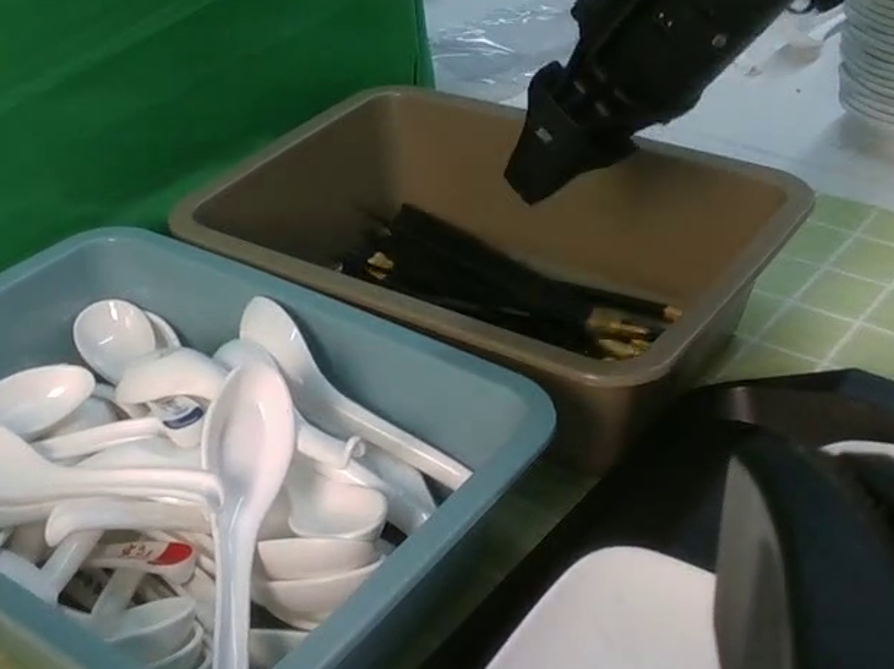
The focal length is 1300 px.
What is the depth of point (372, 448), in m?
0.61
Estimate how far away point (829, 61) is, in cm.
110.1
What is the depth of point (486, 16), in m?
1.24
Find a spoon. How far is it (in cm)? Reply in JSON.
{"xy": [265, 327], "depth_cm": 63.7}
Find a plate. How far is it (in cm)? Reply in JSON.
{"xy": [612, 637], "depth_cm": 54.6}
